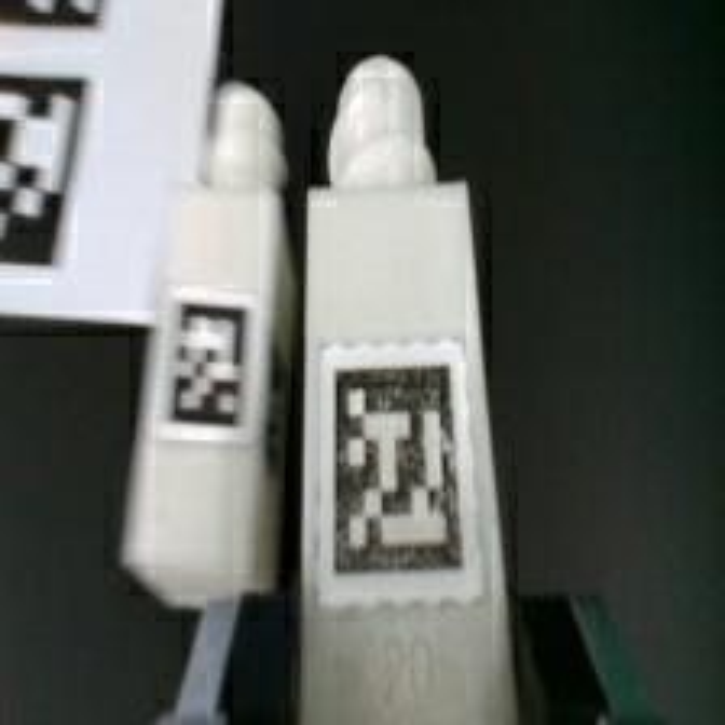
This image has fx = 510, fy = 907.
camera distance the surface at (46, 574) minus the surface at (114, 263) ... -0.030 m
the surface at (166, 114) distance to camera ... 0.221 m
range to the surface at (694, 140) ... 0.214 m
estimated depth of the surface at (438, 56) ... 0.226 m
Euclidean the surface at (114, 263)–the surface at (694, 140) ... 0.238 m
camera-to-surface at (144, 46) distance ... 0.230 m
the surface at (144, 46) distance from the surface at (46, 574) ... 0.133 m
